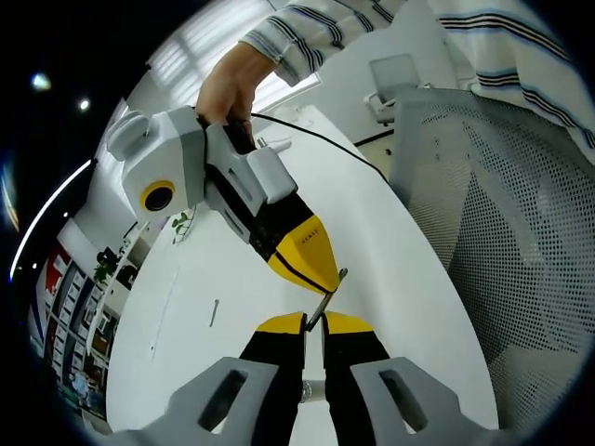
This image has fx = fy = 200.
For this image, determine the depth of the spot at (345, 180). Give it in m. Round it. 0.38 meters.
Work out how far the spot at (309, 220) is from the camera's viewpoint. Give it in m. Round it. 0.11 meters.
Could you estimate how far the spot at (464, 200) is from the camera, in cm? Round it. 20 centimeters.
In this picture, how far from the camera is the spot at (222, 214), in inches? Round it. 6 inches.
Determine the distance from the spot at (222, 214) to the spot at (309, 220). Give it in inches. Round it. 3 inches.
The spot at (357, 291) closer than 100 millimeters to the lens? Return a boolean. False
